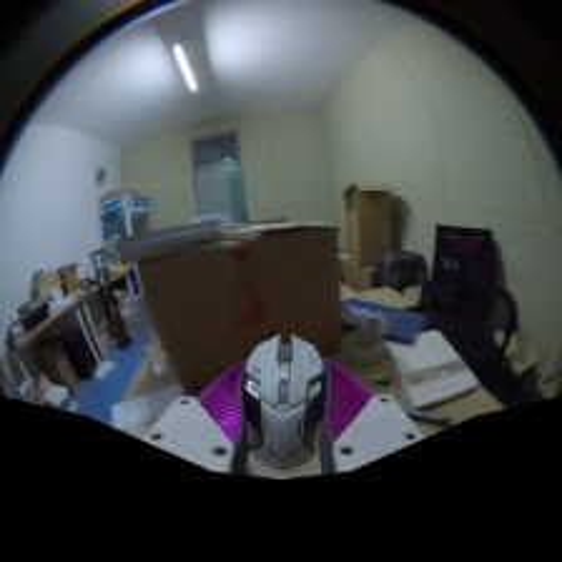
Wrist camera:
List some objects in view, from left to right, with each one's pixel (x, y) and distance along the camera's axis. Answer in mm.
1. white paper: [141, 410], 352 mm
2. large brown cardboard box: [212, 304], 400 mm
3. large brown cardboard box: [360, 279], 2079 mm
4. large brown cardboard box: [367, 209], 1916 mm
5. black bag: [400, 269], 1608 mm
6. black pen: [417, 415], 269 mm
7. white book: [430, 372], 352 mm

